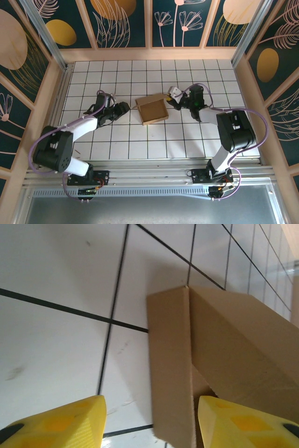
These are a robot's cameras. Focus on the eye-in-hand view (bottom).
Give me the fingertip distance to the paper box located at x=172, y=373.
8.4 cm.
